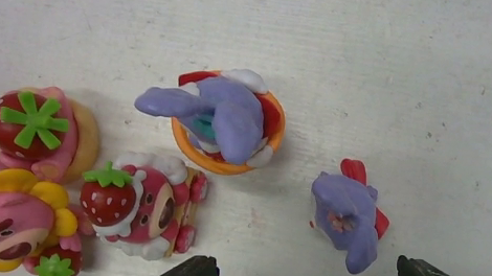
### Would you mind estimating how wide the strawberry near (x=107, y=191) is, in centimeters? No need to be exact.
~2 cm

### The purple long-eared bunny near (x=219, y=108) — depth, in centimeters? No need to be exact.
~13 cm

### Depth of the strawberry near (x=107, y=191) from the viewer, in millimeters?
~160 mm

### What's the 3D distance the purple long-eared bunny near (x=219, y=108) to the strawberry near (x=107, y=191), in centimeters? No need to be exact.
~6 cm

